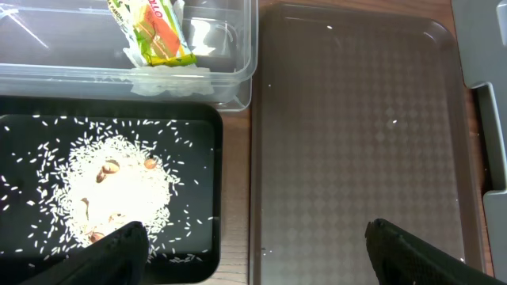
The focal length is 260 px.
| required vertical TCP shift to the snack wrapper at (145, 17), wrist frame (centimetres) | 7.3 up |
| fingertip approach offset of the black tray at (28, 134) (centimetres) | 19.5 |
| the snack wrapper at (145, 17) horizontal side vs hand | left |
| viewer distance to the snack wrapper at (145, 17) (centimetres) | 25.0 |
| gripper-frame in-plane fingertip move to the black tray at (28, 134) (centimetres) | 26.0 left and 4.8 down |
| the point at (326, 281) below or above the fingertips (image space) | below |
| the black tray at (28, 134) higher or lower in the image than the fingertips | higher |
